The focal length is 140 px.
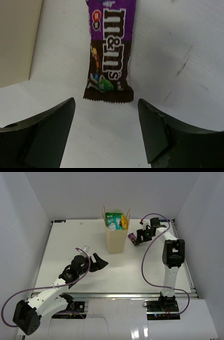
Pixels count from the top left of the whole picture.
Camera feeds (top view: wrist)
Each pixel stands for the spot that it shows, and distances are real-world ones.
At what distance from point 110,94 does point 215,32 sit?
123 mm

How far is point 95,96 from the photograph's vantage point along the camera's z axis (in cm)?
16.8

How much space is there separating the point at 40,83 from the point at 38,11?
102mm

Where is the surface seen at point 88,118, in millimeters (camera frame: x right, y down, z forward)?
(-35, 48, 203)

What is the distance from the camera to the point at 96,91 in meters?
0.168

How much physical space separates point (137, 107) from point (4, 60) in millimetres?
171

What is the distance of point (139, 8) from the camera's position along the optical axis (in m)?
0.145

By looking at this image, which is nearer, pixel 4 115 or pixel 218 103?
pixel 218 103

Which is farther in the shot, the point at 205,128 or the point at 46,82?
the point at 46,82

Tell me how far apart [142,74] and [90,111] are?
0.300 ft

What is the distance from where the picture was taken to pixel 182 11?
5.28 inches

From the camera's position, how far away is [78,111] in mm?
205

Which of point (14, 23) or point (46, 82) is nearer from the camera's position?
point (14, 23)

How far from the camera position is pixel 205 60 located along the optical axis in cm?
13.9

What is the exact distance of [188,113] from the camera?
15.7cm

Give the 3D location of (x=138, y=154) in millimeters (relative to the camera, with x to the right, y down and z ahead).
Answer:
(37, 97, 193)

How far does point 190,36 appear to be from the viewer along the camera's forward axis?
138 mm

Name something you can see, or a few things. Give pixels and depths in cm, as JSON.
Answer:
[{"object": "purple candy packet", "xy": [111, 52], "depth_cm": 14.2}]
